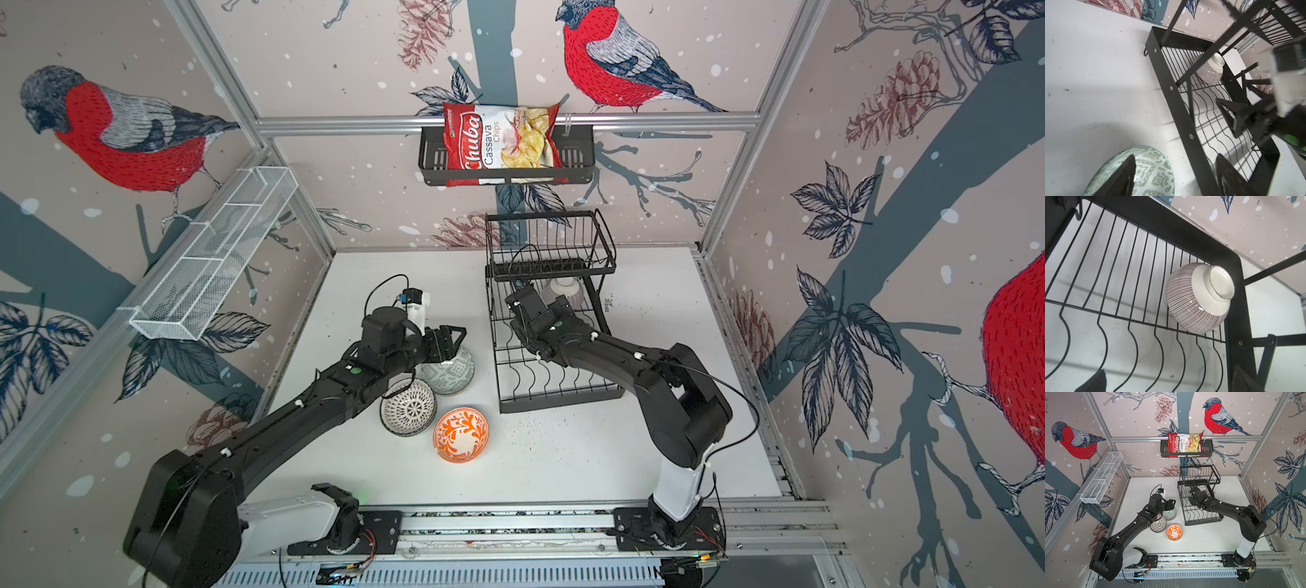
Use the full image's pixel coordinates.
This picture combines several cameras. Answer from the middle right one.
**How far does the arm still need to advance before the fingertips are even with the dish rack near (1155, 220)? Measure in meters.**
0.217 meters ahead.

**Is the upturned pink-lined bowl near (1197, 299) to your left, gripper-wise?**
no

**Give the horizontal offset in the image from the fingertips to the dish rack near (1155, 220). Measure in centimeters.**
My estimate is 2.4 centimeters left.

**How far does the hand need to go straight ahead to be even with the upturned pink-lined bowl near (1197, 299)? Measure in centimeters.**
11.6 centimeters more.

